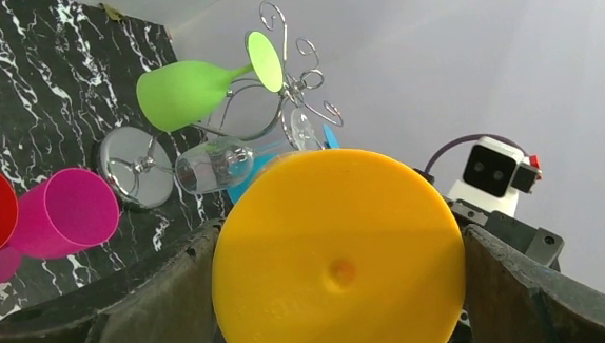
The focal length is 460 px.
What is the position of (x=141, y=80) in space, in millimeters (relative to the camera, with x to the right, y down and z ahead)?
(-201, -115, 600)

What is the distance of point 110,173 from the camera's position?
72.9 cm

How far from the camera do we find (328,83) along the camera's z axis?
918mm

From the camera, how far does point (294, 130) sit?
57.5cm

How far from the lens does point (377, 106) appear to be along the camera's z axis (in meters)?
0.878

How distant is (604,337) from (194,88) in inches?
22.16

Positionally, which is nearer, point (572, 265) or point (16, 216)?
point (16, 216)

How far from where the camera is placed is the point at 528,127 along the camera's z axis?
75.0 cm

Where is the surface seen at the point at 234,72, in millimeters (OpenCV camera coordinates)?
(-82, -123, 578)

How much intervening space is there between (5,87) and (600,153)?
896mm

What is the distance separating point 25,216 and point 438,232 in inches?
17.88

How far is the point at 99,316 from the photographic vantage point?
74 mm

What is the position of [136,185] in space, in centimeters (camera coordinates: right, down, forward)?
(-26.4, 2.2, 76.4)

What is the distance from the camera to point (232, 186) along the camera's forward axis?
62.9 cm

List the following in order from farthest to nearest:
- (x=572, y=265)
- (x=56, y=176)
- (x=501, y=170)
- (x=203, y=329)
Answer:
(x=572, y=265), (x=56, y=176), (x=501, y=170), (x=203, y=329)

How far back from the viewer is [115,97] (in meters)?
0.821

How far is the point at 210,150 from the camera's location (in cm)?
60.9

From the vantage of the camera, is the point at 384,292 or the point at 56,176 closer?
the point at 384,292

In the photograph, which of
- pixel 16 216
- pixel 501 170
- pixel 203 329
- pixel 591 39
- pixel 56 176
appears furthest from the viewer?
pixel 591 39

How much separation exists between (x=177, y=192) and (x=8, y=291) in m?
0.338

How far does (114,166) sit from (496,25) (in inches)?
26.53

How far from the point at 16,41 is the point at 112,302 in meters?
0.746

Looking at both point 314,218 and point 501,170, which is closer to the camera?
point 314,218
